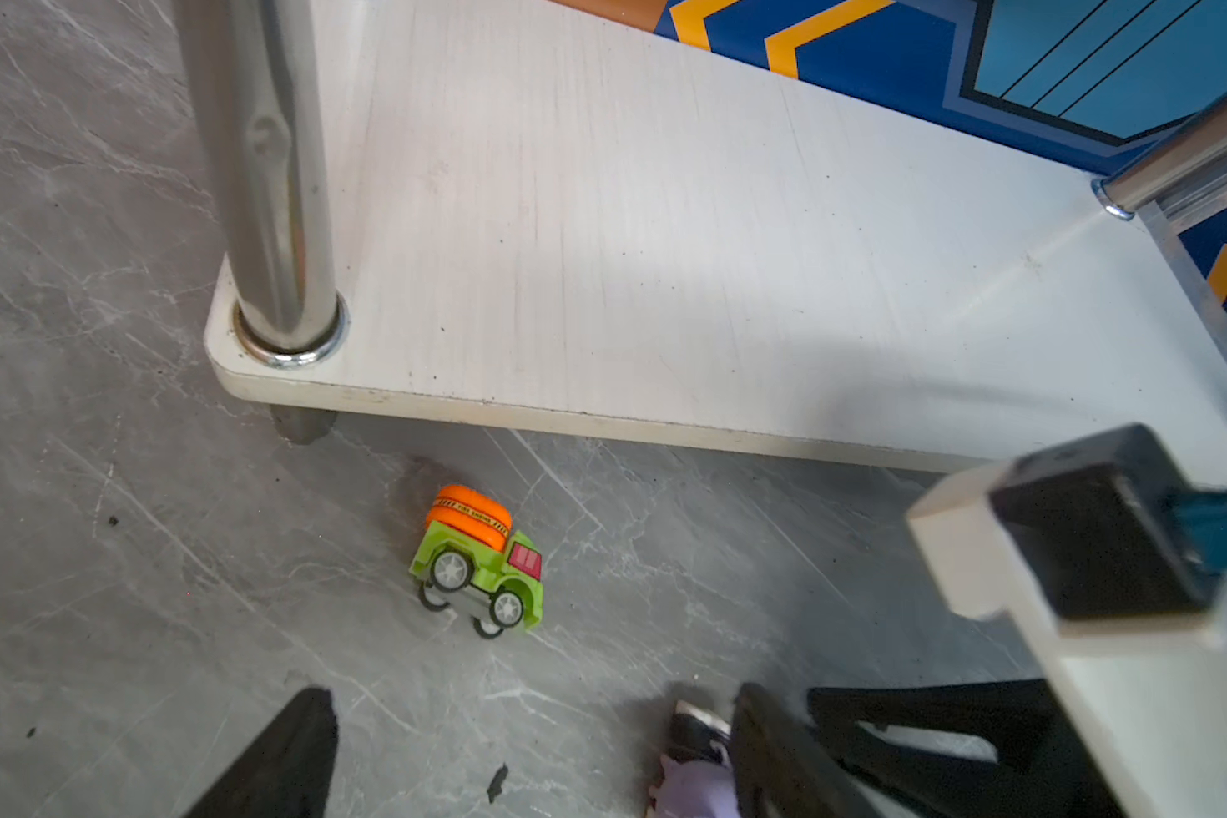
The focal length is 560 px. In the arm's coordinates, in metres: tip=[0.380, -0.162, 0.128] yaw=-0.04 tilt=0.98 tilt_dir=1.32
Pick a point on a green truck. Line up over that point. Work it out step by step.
Green truck: pixel (478, 560)
Where the gripper would land: (425, 717)
Error right in the image ≈ 0.010 m
Error up in the image ≈ 0.044 m
Image right, in the arm's axes = (cos(yaw), sin(yaw)) = (cos(-0.04), sin(-0.04)) = (0.999, -0.040)
Image up, in the arm's axes = (-sin(yaw), cos(yaw)) = (0.040, 0.999)
Move = error right × image right + error up × image up = 0.010 × (0.999, -0.040) + 0.044 × (0.040, 0.999) = (0.012, 0.044) m
New position = tip + move = (0.380, -0.162) + (0.012, 0.044) = (0.392, -0.118) m
Distance to move = √(0.012² + 0.044²) = 0.046 m
Lined up to begin with (within 0.02 m)? 0.046 ≥ 0.02, so no
